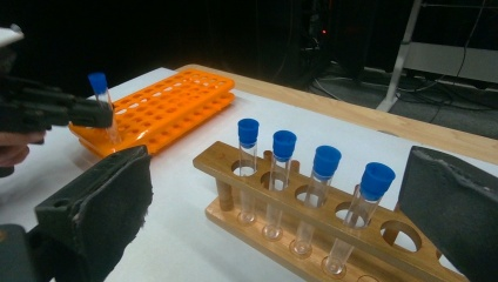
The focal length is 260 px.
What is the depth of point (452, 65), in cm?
134.6
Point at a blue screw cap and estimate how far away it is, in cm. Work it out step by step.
Location: (379, 175)
Endpoints: (367, 199), (383, 165)
Apparent size = √((383 − 367)² + (199 − 165)²) = 38 px
Physical size ≈ 2.2 cm
Distance = focal length × physical size / apparent size = 260 × 2.2 / 38 = 15.1 cm
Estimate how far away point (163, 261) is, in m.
0.24
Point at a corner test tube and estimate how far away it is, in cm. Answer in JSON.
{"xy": [284, 138], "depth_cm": 18.3}
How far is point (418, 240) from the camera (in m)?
0.15
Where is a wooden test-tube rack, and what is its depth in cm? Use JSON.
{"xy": [412, 267], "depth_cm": 14.2}
